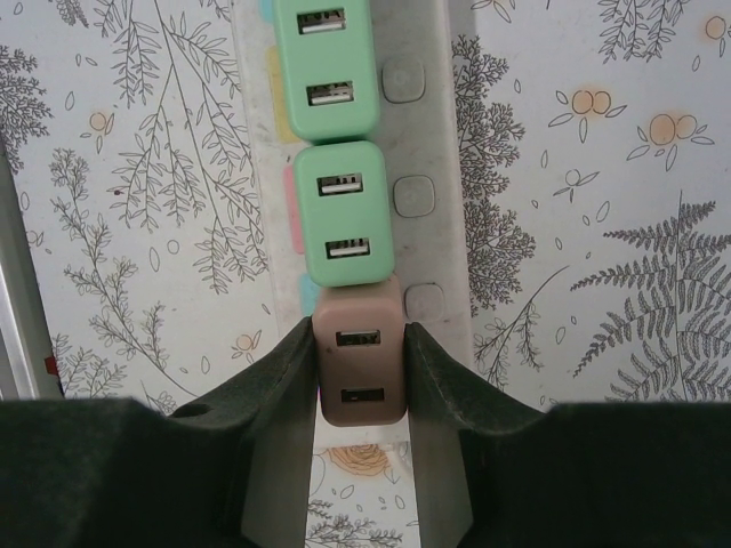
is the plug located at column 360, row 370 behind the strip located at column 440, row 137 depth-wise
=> No
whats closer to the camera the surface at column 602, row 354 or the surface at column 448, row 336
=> The surface at column 448, row 336 is closer to the camera.
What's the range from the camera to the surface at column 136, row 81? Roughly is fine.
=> That's 8 inches.
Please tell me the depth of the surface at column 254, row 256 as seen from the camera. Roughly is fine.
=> The surface at column 254, row 256 sits about 8 inches away.
